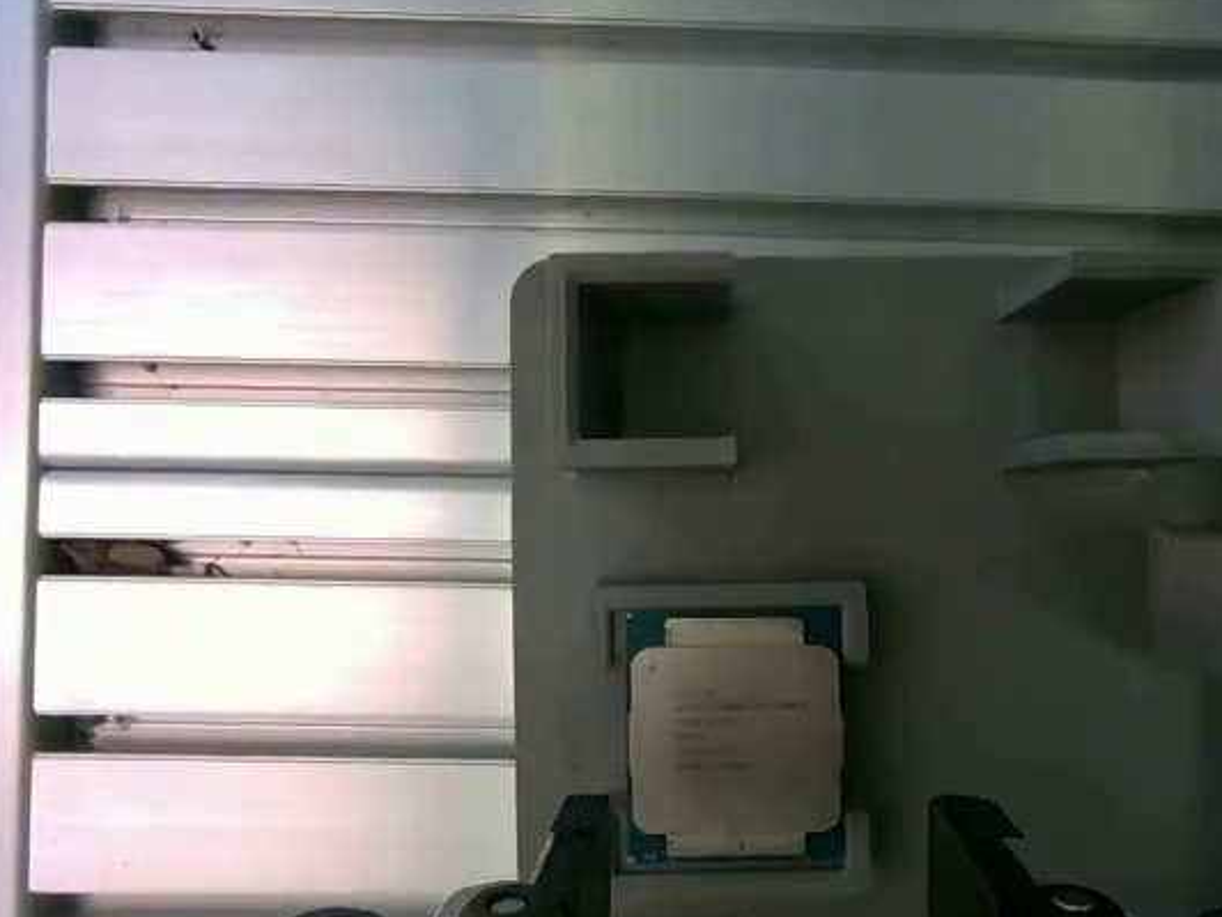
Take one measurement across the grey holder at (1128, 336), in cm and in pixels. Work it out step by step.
True size ≈ 3.8 cm
Opposite edges: (1119, 256), (1128, 463)
Size in the image = sqrt((1128 - 1119)^2 + (463 - 256)^2) = 207 px
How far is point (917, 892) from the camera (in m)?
0.200
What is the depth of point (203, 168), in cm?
20.4
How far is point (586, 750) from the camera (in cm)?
19.6
